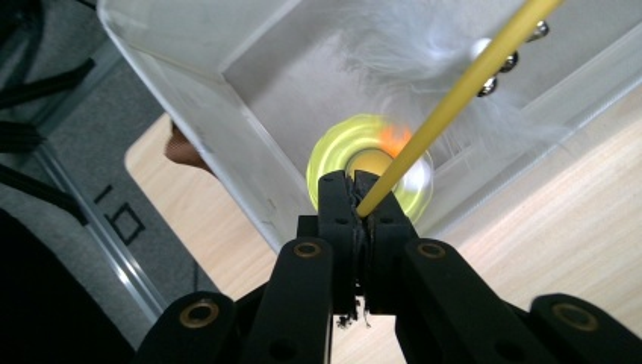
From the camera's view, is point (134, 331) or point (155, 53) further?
point (134, 331)

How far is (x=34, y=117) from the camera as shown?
1170 millimetres

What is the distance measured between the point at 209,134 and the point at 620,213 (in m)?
0.44

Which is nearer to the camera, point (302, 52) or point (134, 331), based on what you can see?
point (302, 52)

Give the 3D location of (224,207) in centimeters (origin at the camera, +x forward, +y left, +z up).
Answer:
(43.8, 12.8, -3.3)

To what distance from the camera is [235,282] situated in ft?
1.45

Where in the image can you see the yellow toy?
[333,161]

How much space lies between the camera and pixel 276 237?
227mm

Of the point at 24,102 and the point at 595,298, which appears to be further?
the point at 24,102

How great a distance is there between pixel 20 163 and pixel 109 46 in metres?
0.56

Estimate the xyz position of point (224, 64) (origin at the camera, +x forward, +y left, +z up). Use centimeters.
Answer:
(41.4, 12.2, 14.9)

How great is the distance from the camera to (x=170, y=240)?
1137 mm

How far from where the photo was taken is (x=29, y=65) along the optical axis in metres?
1.18

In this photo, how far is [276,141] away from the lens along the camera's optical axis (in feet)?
1.37

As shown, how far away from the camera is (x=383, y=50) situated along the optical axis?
38.5 centimetres

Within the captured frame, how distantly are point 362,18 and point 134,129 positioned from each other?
1.02m

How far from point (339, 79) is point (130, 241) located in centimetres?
109.2

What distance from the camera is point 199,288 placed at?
1.14m

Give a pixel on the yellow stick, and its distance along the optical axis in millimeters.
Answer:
(456, 99), 69 millimeters
